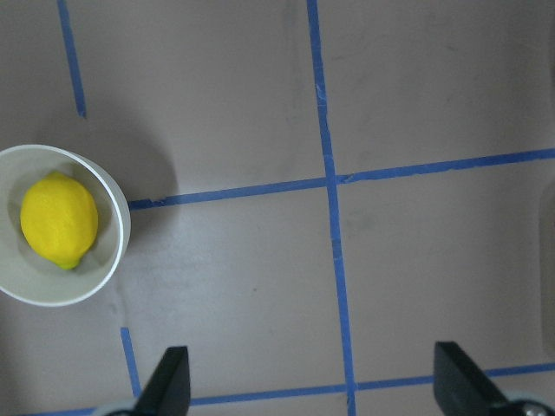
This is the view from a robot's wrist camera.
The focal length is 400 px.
For alignment with the bowl near (31, 279), would you move the gripper left or right? -> Confirmed: left.
Estimate how much forward motion is left before the fingertips draw even with the bowl near (31, 279). Measure in m. -> 0.237 metres ahead.
